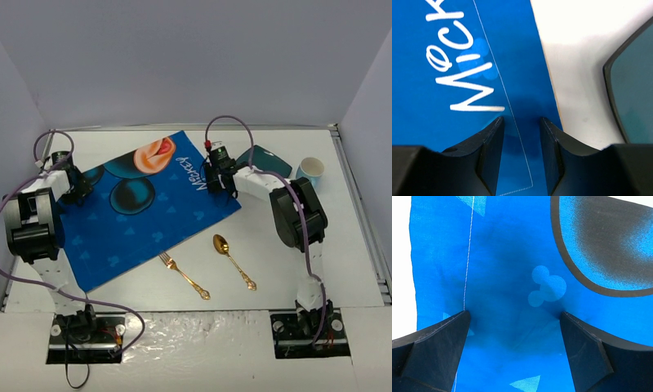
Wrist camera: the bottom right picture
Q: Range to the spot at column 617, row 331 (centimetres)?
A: approx. 15.3 centimetres
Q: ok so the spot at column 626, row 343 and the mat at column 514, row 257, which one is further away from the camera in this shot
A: the mat at column 514, row 257
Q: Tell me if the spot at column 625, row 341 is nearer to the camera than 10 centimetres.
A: yes
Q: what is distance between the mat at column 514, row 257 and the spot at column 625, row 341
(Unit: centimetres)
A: approx. 9.4 centimetres
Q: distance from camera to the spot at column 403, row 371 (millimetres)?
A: approx. 66 millimetres
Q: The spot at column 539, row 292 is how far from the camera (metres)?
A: approx. 0.140 metres
